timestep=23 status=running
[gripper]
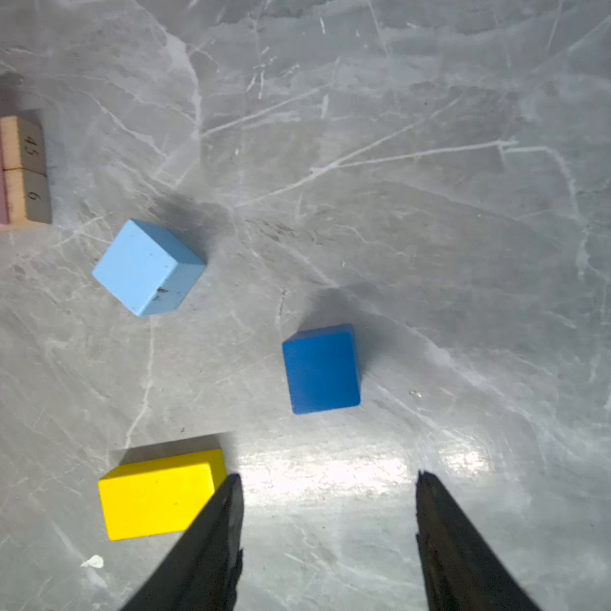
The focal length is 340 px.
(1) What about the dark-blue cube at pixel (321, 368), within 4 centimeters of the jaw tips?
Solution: No
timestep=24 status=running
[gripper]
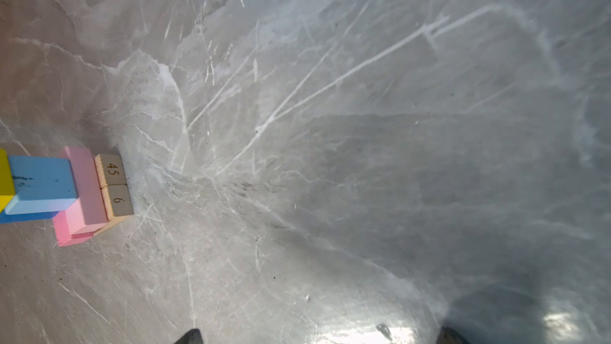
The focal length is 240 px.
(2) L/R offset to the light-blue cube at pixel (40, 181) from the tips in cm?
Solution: left: 19.0
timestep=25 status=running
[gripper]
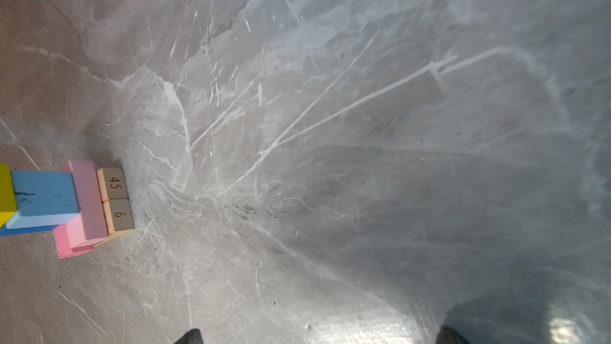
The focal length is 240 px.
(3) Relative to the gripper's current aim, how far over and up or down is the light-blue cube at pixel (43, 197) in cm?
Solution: left: 18.8 and up: 1.8
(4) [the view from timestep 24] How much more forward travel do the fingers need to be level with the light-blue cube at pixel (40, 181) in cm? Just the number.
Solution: 9.3
